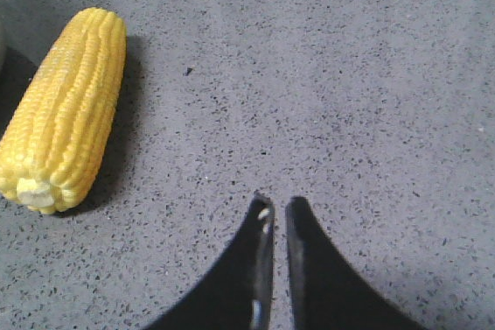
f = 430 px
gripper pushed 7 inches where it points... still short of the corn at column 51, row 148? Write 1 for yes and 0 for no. 0
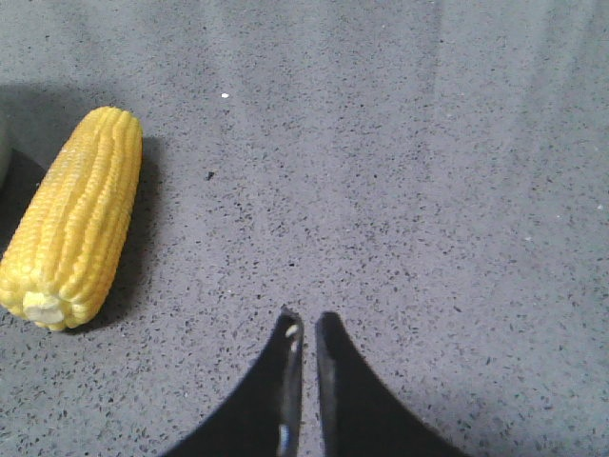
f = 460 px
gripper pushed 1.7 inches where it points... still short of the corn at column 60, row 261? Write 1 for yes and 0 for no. 1
